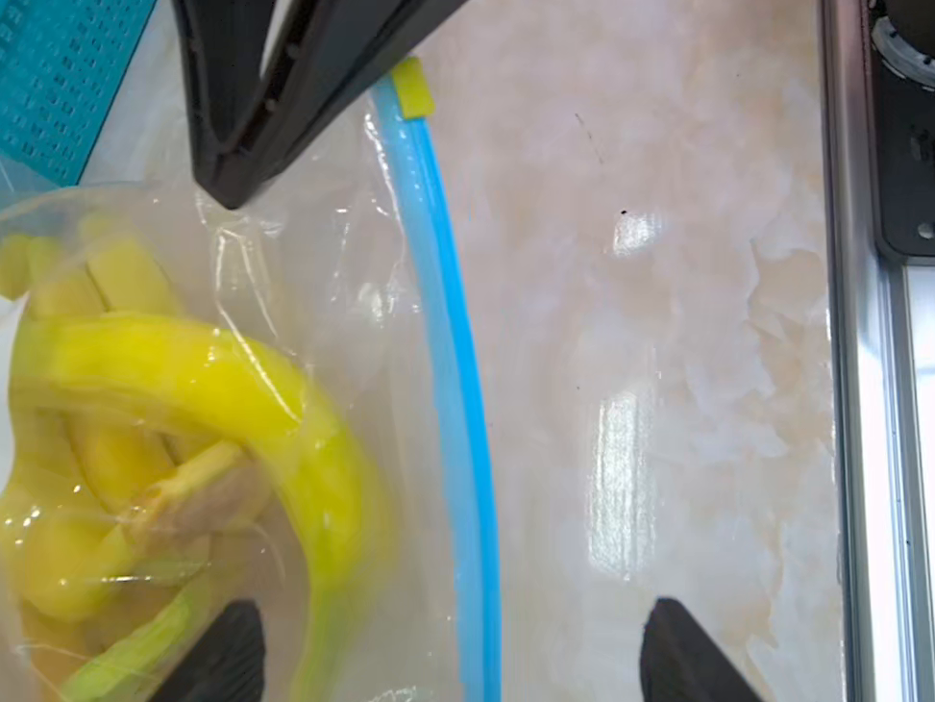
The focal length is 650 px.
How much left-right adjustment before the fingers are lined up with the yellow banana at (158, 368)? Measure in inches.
3.3 in left, roughly.
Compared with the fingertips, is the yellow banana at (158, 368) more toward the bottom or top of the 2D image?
The yellow banana at (158, 368) is closer to the top edge than the fingertips.
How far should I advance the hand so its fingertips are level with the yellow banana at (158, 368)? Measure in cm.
Approximately 8.8 cm.
